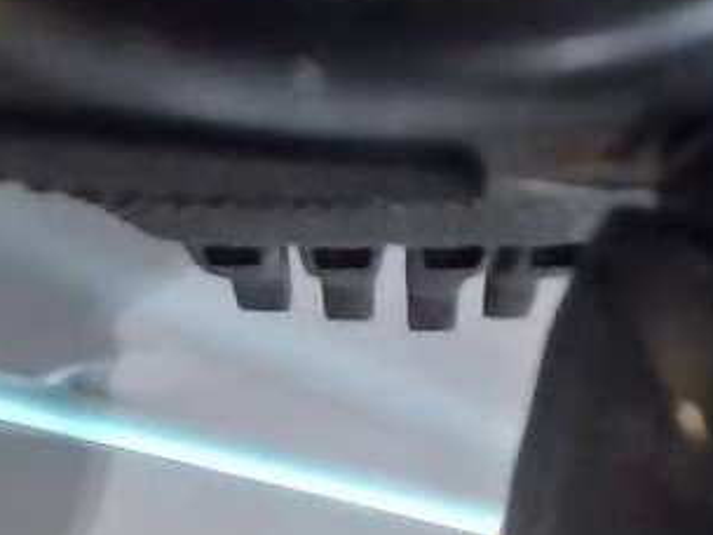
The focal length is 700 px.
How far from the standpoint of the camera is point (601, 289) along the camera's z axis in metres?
0.060

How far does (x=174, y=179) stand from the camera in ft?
0.207

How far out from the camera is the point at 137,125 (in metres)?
0.057

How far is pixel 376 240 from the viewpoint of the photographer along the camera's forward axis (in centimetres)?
8.2

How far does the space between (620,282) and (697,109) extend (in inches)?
0.56

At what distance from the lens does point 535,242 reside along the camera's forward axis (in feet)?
0.247

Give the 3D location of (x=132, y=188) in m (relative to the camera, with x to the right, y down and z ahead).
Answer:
(-0.020, -0.007, 0.065)

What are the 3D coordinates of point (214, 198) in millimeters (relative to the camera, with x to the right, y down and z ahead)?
(-13, -6, 67)

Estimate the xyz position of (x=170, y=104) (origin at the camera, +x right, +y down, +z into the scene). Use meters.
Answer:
(-0.014, -0.012, 0.055)

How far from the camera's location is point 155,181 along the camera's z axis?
64 millimetres

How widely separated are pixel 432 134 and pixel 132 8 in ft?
0.075

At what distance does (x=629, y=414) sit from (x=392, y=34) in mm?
34

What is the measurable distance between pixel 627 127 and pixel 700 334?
0.017 m

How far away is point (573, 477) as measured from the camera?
0.190ft

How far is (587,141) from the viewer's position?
5.5 cm

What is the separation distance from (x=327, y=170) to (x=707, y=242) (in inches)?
1.21

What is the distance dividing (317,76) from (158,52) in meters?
0.011

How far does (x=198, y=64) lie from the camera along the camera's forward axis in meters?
0.053
